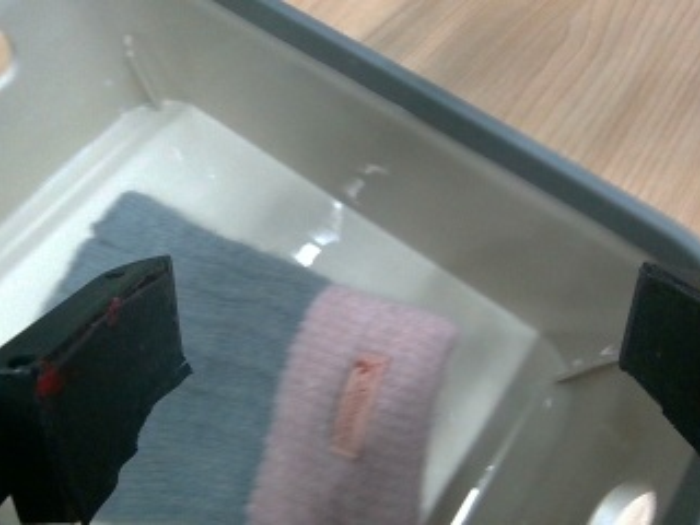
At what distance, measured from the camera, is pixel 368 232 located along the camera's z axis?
0.213 metres

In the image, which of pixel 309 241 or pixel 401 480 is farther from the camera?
pixel 309 241

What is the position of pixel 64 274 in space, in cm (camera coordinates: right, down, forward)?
(-12.5, 0.5, 20.8)

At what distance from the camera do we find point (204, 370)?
18.7 cm

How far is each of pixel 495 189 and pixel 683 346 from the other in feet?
0.258

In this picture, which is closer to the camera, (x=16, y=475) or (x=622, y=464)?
(x=16, y=475)

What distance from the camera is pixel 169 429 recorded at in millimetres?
177

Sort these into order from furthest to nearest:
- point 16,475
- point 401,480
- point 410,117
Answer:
point 401,480, point 410,117, point 16,475

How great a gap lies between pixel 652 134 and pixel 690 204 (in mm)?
40

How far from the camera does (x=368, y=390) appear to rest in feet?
0.588

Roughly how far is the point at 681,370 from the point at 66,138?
24.6 centimetres

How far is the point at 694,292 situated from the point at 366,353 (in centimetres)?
12.6

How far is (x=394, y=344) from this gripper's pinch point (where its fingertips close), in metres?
0.078

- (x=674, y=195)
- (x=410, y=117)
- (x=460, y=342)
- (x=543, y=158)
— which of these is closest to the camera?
(x=543, y=158)

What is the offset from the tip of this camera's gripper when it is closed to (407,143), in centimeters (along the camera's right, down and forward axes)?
(0.7, -4.5, 4.1)

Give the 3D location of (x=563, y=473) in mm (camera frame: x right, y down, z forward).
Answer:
(74, 73, 161)

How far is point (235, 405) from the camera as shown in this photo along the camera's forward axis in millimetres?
183

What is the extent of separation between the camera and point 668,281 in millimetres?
77

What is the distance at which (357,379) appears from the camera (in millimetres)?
181

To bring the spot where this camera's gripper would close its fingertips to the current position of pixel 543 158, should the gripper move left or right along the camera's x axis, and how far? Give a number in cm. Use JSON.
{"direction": "right", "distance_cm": 3.9}

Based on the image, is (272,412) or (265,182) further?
(265,182)

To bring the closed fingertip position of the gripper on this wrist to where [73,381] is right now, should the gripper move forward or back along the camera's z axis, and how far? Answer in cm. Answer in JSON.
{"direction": "back", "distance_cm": 5.1}

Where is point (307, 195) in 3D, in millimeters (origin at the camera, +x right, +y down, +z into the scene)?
(-20, -31, 221)

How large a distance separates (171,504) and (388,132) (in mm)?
152

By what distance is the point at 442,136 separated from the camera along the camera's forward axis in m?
0.140

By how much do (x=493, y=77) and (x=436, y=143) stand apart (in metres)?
0.129

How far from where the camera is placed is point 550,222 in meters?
0.139
